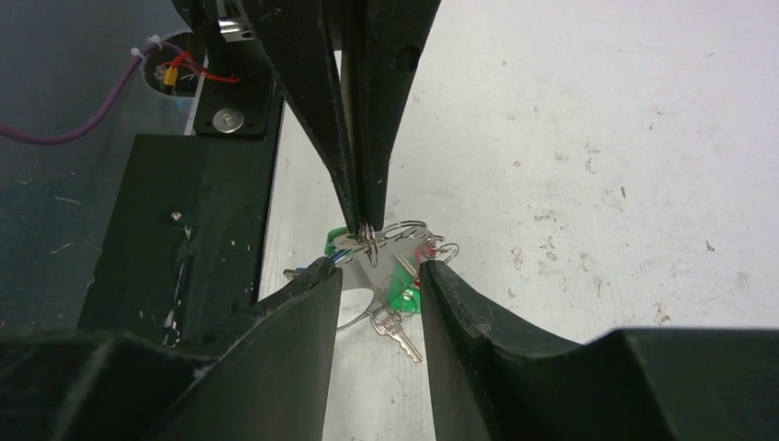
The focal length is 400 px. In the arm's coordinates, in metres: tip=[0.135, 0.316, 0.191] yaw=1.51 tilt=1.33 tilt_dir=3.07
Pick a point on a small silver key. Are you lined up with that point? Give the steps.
Small silver key: pixel (400, 335)
Where the gripper would land if it went straight down: (367, 346)
Error right in the image ≈ 0.026 m
Error up in the image ≈ 0.009 m
Image right, in the arm's axes = (cos(yaw), sin(yaw)) = (cos(1.51), sin(1.51)) = (0.061, 0.998)
Image up, in the arm's axes = (-sin(yaw), cos(yaw)) = (-0.998, 0.061)
Move = error right * image right + error up * image up = 0.026 * (0.061, 0.998) + 0.009 * (-0.998, 0.061) = (-0.007, 0.026) m
New position = tip + move = (0.135, 0.316) + (-0.007, 0.026) = (0.128, 0.342) m
Distance to move = sqrt((-0.007)^2 + 0.026^2) = 0.027 m
Lined up (within 0.02 m)? 0.027 >= 0.02, so no
